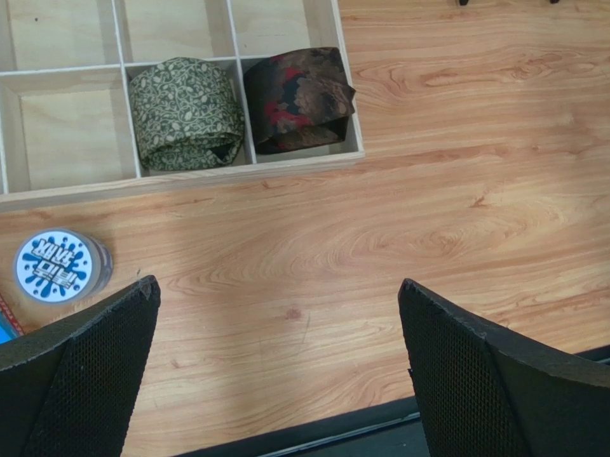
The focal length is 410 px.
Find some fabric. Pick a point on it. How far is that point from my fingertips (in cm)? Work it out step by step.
Where the fingertips would meet: at (277, 285), depth ≈ 14.9 cm
Fabric: at (300, 92), depth ≈ 36.5 cm
Forward = object depth - fingertip depth = 36.5 - 14.9 = 21.6 cm
Right of the fingertips ≈ 2.0 cm
Down from the fingertips ≈ -14.3 cm
Distance = √(forward² + right² + down²) = √(21.6² + 2.0² + (-14.3)²) = 26.0 cm
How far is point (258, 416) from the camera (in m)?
0.43
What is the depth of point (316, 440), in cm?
43.9
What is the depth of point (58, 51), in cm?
41.6
